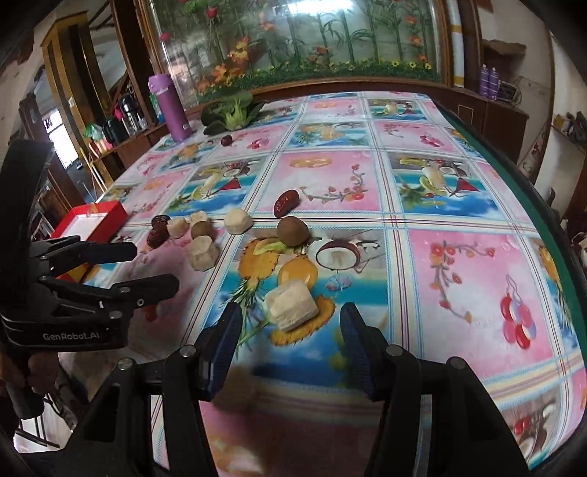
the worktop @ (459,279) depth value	131 millimetres
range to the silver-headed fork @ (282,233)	Can't see any silver-headed fork
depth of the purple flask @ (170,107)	463 millimetres
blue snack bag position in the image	Not in view
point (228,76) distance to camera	1059 millimetres
